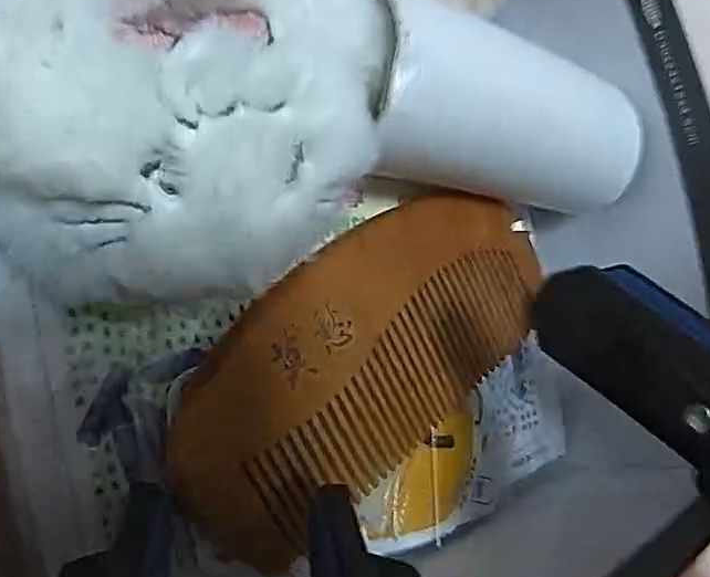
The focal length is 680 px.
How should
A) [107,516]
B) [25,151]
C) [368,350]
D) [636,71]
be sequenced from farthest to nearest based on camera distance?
[636,71] > [368,350] > [107,516] > [25,151]

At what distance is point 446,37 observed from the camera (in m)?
0.149

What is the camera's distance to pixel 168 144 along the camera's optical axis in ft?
0.370

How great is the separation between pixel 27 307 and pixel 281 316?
52 millimetres

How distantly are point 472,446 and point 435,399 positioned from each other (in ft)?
0.113

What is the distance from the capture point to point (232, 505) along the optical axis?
0.425 feet

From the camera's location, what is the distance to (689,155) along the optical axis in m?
0.193

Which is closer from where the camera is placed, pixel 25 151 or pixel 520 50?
pixel 25 151

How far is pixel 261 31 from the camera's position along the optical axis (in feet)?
0.403

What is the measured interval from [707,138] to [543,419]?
0.106m

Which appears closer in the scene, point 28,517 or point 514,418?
point 28,517

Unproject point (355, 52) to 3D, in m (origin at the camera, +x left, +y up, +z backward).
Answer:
(-0.001, 0.049, -0.135)

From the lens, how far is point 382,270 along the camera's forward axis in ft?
0.522

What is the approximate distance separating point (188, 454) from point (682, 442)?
0.097 m

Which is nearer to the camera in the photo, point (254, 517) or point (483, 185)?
point (254, 517)

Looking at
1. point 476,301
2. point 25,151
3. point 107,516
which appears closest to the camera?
point 25,151

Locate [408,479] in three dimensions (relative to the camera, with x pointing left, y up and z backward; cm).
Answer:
(-1.4, -4.7, -16.6)

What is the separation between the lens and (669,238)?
20.2 centimetres

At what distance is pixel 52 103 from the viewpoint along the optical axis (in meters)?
0.103

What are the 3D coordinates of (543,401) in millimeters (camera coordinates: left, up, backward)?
(-64, -37, -221)

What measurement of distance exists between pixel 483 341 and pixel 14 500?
0.400 feet

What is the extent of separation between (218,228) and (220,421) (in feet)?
0.127

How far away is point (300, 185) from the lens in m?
0.130
